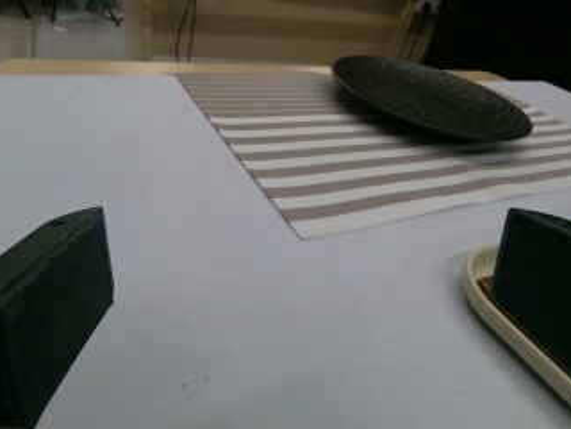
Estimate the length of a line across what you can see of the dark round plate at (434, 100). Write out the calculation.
Real span ≈ 20.4 cm
Edge pixels: (333, 66), (529, 131)
Span in the image = sqrt((529 - 333)^2 + (131 - 66)^2) = 206 px
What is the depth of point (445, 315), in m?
0.19
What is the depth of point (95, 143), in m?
0.26
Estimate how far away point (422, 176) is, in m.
0.30
